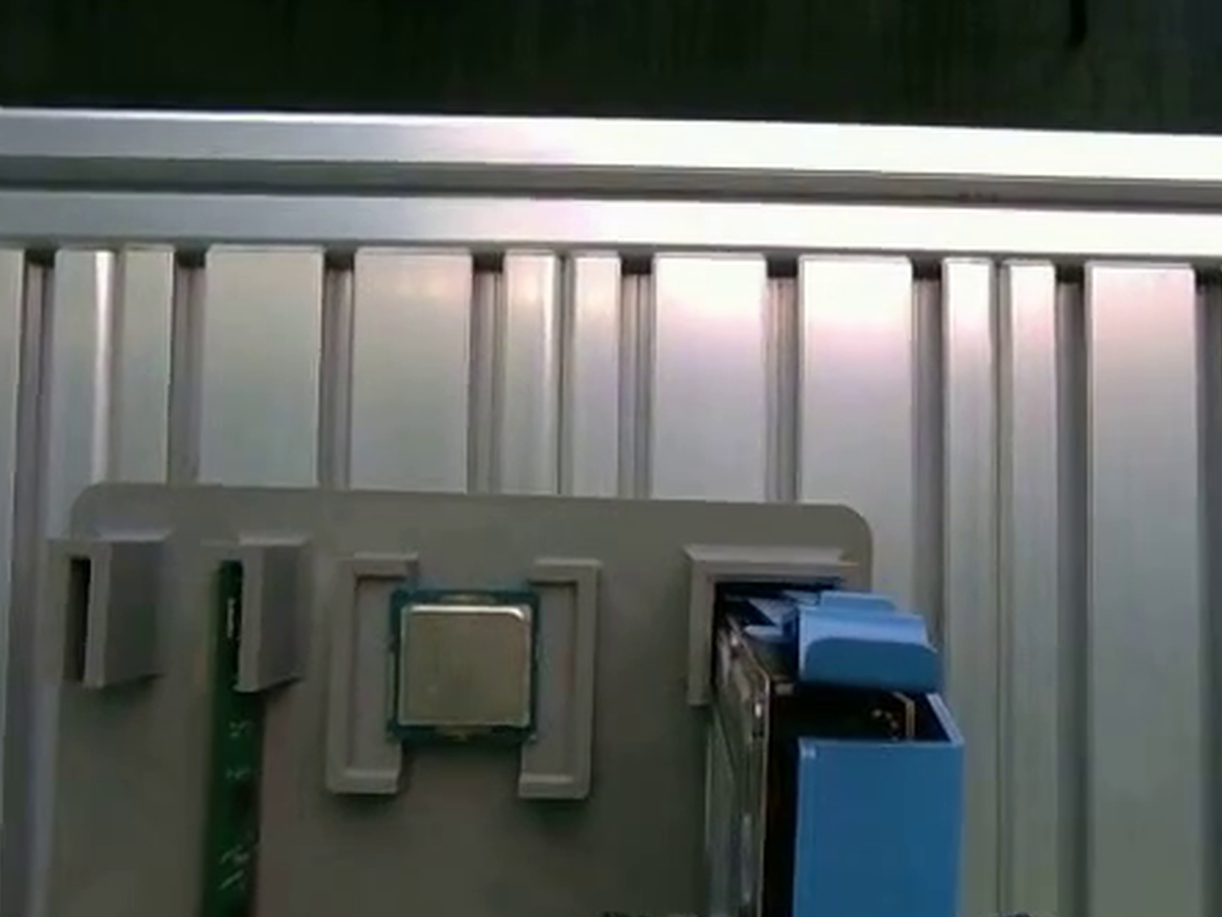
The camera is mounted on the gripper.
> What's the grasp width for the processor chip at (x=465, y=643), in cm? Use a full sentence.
In reality, the processor chip at (x=465, y=643) is 3.3 centimeters wide.
